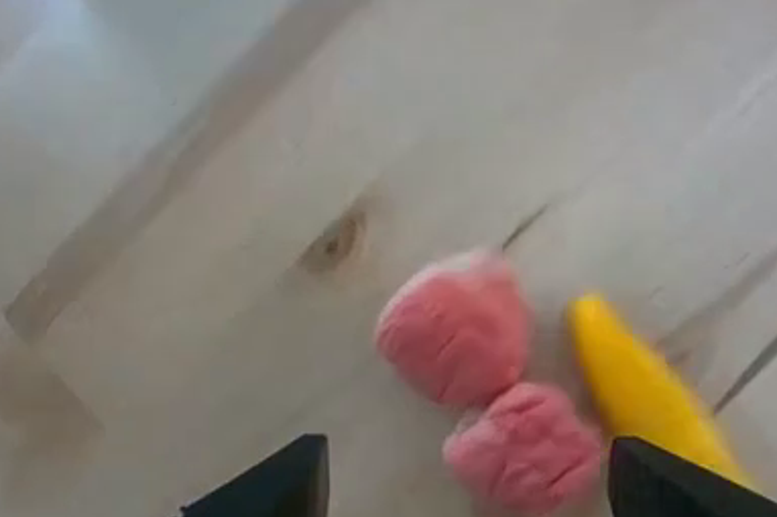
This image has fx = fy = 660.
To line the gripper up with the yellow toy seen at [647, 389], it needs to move four centimetres right.
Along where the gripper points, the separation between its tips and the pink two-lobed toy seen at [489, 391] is two centimetres.
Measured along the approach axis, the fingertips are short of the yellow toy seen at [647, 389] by two centimetres.
